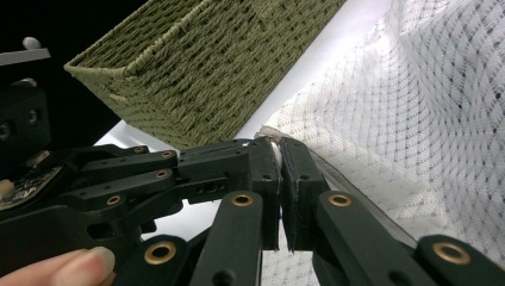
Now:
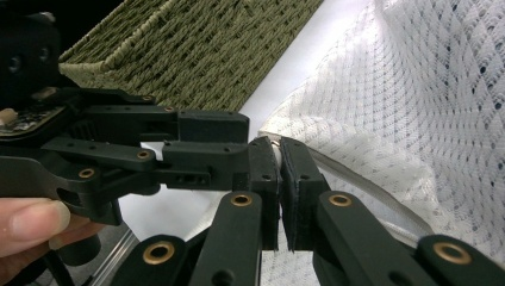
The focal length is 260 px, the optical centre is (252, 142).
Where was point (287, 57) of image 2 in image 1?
[296, 71]
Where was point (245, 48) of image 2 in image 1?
[257, 60]
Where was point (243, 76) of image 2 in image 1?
[254, 87]
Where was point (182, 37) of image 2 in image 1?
[200, 48]
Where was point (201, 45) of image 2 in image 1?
[217, 56]
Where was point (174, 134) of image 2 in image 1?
moved
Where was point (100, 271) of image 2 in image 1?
hidden
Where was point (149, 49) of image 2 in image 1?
[168, 57]
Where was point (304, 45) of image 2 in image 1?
[312, 60]
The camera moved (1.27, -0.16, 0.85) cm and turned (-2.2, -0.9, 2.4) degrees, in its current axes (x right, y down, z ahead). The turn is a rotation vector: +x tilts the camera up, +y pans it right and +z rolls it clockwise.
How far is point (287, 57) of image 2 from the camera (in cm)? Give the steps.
Same point in image 1: (296, 71)
Lens distortion: small
Corrected for the turn = (296, 71) rotated by (2.2, 0.9, -2.4) degrees = (297, 58)
Parallax in x = 297 - 287 = 10 px
Pixels from centre = 297 - 252 = 45 px
Depth = (focal length * move right - pixels from centre * move ahead) / parallax = (260 * 1.27 - 45 * 0.85) / 10 = (330.2 - 38.25) / 10 = 291.95 / 10 = 29.2 cm
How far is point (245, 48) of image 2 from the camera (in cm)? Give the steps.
Same point in image 1: (257, 60)
Lens distortion: small
Corrected for the turn = (257, 60) rotated by (2.2, 0.9, -2.4) degrees = (257, 49)
Parallax in x = 257 - 245 = 12 px
Pixels from centre = 257 - 252 = 5 px
Depth = (focal length * move right - pixels from centre * move ahead) / parallax = (260 * 1.27 - 5 * 0.85) / 12 = (330.2 - 4.25) / 12 = 325.95 / 12 = 27.2 cm
